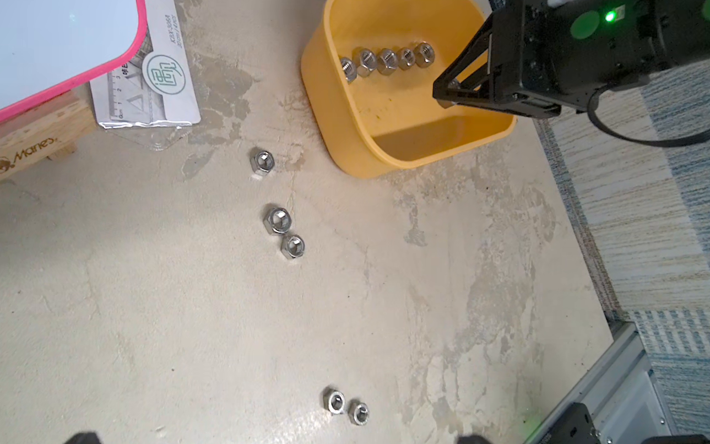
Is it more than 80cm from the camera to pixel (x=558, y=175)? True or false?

False.

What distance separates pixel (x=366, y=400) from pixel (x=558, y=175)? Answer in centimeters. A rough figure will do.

About 48cm, straight-line.

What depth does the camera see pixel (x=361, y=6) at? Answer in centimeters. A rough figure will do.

Somewhere near 37cm.

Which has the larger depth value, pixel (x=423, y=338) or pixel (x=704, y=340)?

That's pixel (x=704, y=340).

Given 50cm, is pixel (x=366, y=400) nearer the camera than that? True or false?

True.

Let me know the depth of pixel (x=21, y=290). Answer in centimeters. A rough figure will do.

19cm or so.

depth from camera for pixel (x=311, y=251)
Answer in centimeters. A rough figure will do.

About 33cm from the camera.

